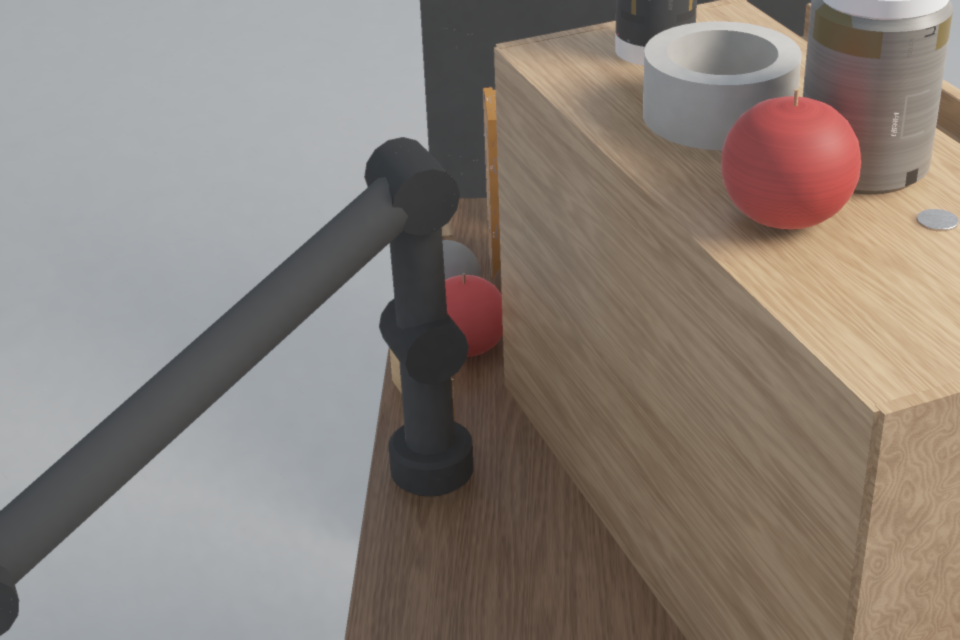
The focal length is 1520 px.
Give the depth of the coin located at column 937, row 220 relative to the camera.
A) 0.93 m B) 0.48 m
A) 0.93 m
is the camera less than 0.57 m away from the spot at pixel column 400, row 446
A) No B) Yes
A) No
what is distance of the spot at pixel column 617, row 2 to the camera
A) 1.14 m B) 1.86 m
A) 1.14 m
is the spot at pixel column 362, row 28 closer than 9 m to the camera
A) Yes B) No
A) Yes
